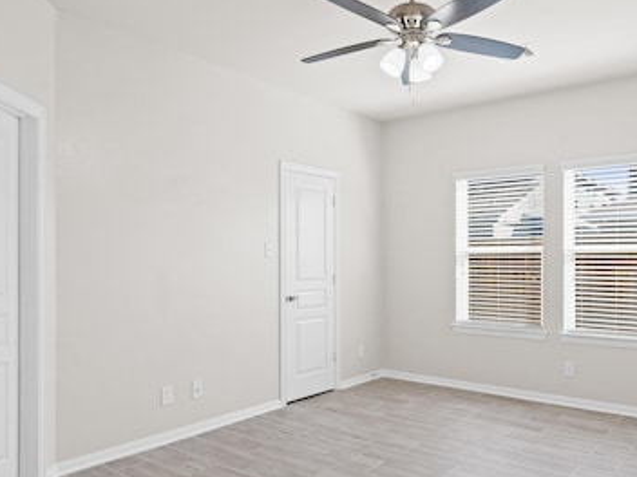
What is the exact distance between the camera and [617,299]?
14.6ft

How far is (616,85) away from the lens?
4479mm

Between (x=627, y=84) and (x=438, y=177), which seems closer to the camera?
(x=627, y=84)

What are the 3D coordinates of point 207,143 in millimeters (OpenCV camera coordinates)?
(-863, -762, 4659)

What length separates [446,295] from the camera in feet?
18.7

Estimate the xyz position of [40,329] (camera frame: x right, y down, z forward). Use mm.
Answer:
(-1624, 557, 3562)

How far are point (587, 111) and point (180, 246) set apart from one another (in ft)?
12.1

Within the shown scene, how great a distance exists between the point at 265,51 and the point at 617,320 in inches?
146

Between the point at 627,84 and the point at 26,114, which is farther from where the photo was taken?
the point at 627,84

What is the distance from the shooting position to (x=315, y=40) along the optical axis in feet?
13.2

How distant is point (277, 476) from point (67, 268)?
1903 millimetres

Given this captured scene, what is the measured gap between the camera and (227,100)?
4803 mm

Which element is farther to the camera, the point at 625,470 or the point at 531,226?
the point at 531,226

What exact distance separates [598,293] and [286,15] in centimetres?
346

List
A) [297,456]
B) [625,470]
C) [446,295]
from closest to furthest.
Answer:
[625,470]
[297,456]
[446,295]

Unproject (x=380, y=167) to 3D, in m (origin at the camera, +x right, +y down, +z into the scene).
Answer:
(0.76, -0.83, 6.35)

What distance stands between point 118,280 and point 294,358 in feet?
6.08

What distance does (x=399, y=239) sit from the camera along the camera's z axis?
20.2 feet

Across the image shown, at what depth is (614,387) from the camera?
14.4ft

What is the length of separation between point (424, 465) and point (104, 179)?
2.91 metres

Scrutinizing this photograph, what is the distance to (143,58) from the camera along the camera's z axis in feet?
14.0

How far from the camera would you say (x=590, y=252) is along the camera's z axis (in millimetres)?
4613

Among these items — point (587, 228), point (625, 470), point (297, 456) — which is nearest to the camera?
point (625, 470)
